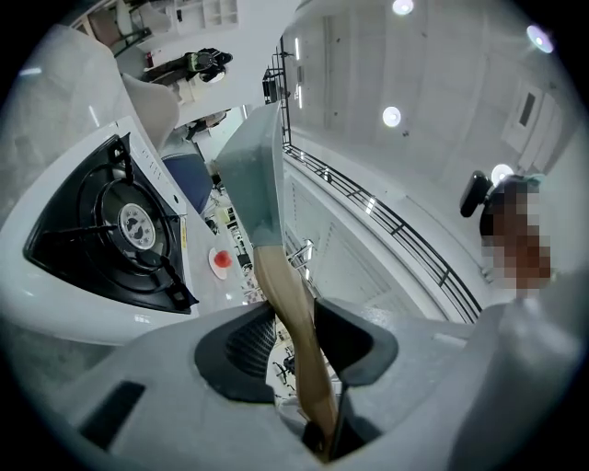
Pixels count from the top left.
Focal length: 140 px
Tell me how far into the scene the surface at column 314, row 105 sits, measured from the camera. In meters, please. Digits only.
=> 5.13
How far does the surface at column 208, row 164 lie from the point of view of this shot in meters? Digits only.
=> 5.01
Please report the distance between the lens and the surface at column 417, row 265. In meters, please. Digits only.
=> 1.56
Give the depth of the surface at column 373, row 284 relative to the camera. In meters, please. Digits only.
=> 2.47
What's the camera's distance to the surface at column 335, row 246 in meters? Digits only.
=> 3.31
What's the z-distance of the surface at column 222, row 259 from the camera in meters? Digits only.
=> 0.53
